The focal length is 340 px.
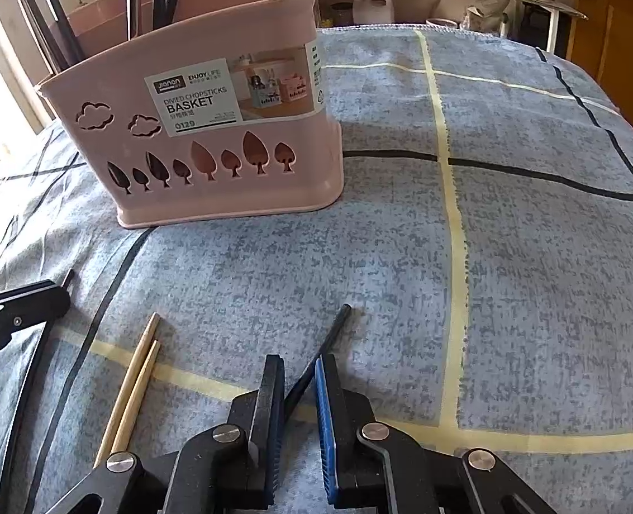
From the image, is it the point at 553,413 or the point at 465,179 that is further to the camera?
the point at 465,179

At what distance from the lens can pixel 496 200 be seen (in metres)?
0.165

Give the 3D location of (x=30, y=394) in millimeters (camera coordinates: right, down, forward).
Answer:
(-152, 71, 124)

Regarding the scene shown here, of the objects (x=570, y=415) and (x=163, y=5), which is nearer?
(x=570, y=415)

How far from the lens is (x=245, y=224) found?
176 mm

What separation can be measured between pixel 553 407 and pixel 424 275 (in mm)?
78

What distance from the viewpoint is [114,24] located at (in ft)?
0.427

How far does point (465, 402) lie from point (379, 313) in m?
0.049

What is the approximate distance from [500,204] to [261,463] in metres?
0.164

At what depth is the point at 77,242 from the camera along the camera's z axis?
7.42 inches

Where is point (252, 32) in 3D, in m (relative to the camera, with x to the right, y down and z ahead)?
(-0.023, -0.086, 0.109)

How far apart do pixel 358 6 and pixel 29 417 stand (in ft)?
4.790

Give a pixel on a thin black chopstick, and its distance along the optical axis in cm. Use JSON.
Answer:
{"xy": [330, 336], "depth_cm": 13.1}

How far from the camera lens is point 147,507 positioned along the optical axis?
5.6cm

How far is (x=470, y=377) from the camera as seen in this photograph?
0.366 feet

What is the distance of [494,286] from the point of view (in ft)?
0.435

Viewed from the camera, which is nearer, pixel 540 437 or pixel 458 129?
pixel 540 437

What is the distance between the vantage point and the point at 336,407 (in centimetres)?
8.6
